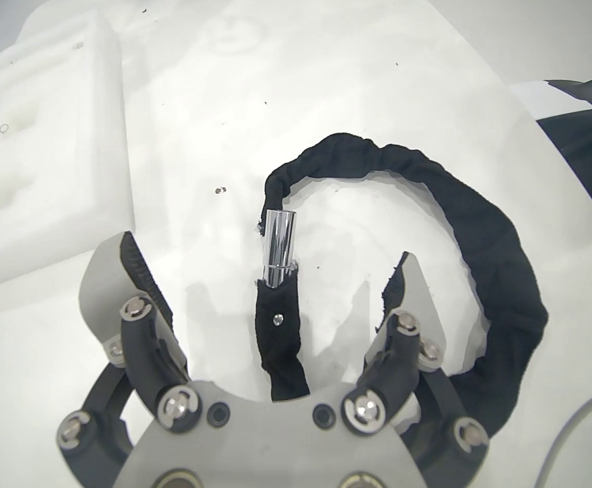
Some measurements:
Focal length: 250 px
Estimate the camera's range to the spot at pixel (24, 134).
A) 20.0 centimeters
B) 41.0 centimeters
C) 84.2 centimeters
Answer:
A
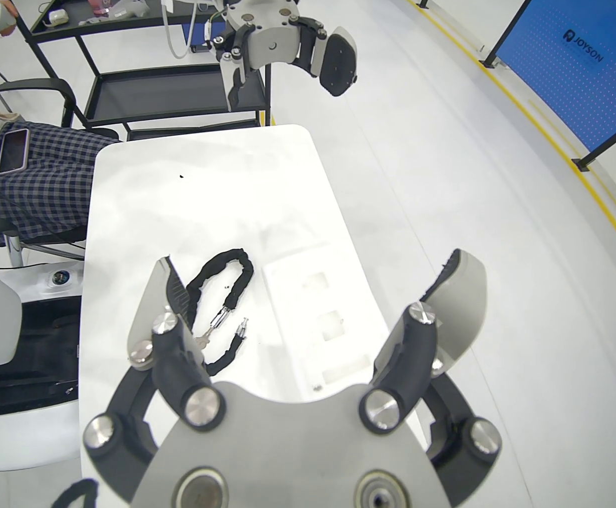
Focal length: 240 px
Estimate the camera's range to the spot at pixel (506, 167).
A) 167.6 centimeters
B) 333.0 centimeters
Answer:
A
